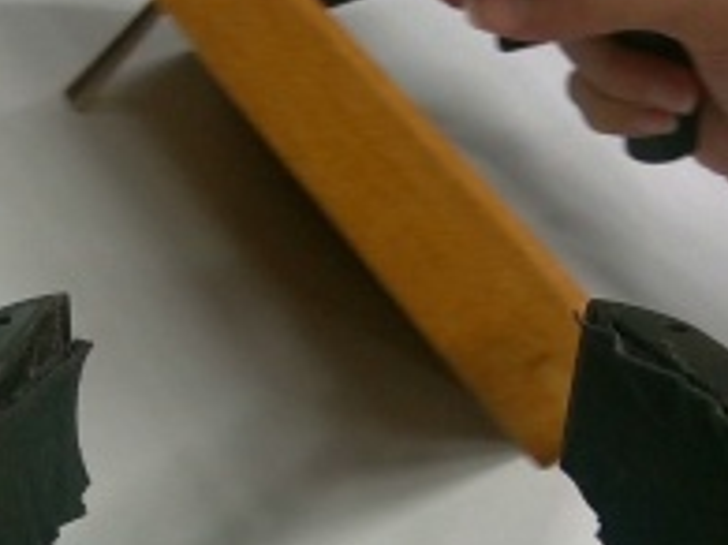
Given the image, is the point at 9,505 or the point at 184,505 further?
the point at 184,505

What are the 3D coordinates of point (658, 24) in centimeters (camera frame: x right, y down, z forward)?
(7.5, -6.4, 22.6)

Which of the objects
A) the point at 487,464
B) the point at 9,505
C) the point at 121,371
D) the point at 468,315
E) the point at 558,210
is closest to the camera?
the point at 9,505

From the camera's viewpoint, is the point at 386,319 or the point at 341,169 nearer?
the point at 341,169

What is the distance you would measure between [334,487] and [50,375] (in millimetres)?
110

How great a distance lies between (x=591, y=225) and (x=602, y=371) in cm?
24.1

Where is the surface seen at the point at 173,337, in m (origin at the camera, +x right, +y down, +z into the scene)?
(-0.046, 0.016, 0.190)

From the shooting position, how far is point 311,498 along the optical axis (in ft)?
0.595

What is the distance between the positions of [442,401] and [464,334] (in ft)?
0.271

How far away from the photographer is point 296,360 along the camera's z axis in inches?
8.13

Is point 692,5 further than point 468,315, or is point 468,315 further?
point 692,5

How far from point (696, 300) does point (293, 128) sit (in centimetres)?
22.6

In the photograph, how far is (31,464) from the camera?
81mm

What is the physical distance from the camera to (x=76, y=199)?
7.97 inches

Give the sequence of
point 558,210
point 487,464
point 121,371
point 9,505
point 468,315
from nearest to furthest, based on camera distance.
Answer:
point 9,505 < point 468,315 < point 121,371 < point 487,464 < point 558,210

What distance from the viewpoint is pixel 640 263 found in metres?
0.328

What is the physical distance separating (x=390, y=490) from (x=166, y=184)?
103 millimetres

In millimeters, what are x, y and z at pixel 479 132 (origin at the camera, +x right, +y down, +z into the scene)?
(44, -55, 333)

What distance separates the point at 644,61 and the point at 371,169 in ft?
0.448

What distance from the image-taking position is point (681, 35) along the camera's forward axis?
0.746 feet

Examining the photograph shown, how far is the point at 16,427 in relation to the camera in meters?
0.077

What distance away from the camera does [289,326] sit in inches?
8.36

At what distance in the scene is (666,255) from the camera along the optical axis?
0.342 m
